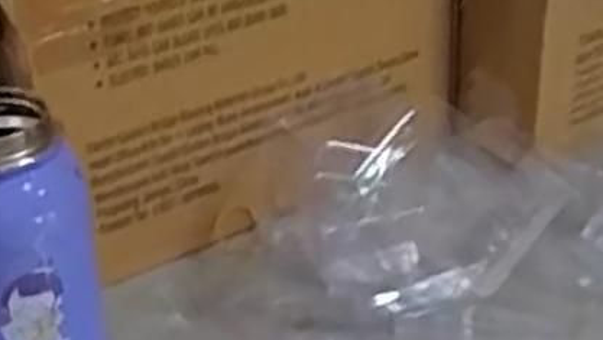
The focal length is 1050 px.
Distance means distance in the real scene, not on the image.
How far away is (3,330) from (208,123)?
17.4cm

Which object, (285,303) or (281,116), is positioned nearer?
(285,303)

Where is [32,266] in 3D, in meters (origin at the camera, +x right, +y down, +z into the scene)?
(-0.119, 0.043, 0.464)

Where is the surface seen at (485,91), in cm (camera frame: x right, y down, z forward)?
(12.0, -5.1, 69.1)

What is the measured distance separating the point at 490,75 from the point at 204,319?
253mm

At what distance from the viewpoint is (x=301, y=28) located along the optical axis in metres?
0.608

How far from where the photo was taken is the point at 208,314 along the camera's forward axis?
56.7 cm

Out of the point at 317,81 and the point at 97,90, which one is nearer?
the point at 97,90

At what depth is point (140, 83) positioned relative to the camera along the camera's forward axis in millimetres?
558

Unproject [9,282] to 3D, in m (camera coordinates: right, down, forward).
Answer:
(-0.129, 0.050, 0.466)

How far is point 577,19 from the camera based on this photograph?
63.6 cm

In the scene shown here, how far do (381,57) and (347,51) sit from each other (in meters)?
0.027

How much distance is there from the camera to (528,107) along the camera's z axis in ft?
2.142

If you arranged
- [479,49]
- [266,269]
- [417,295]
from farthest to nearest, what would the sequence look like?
[479,49] > [266,269] > [417,295]

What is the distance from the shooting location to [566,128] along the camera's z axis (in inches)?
26.48

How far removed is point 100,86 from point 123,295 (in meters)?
0.121

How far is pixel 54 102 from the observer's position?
1.746ft

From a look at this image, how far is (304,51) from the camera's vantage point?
616 millimetres

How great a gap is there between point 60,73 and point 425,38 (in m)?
0.247

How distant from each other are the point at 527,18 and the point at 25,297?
340 mm

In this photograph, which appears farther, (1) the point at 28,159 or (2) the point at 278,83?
(2) the point at 278,83

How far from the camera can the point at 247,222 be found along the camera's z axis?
63.8cm

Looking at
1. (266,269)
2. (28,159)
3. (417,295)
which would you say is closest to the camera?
(28,159)
